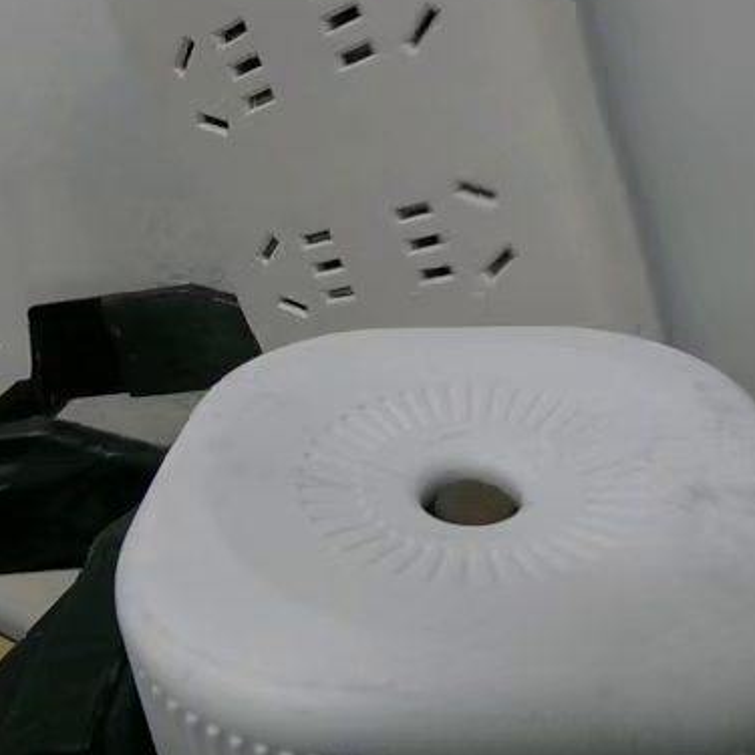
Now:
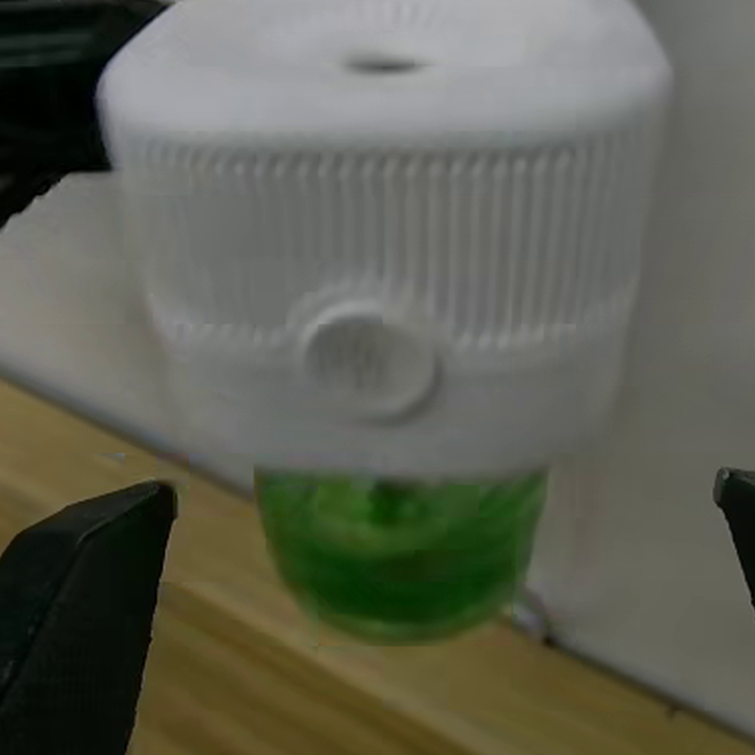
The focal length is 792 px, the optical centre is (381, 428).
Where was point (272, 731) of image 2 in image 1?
out of view
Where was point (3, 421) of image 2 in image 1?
out of view
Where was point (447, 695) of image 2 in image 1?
out of view
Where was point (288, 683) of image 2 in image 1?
out of view
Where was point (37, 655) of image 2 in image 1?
on the gripper
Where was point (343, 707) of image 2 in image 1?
out of view
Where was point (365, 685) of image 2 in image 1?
out of view
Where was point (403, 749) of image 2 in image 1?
out of view
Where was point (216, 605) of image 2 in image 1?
out of view
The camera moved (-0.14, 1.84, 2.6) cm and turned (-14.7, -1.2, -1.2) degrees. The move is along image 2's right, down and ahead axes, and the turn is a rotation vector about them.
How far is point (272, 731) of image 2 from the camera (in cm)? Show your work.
Match in image 1: out of view, so can't triangulate
Depth by eye ≈ 31.6 cm
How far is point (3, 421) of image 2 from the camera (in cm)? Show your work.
Match in image 1: out of view, so can't triangulate
Depth by eye ≈ 47.5 cm
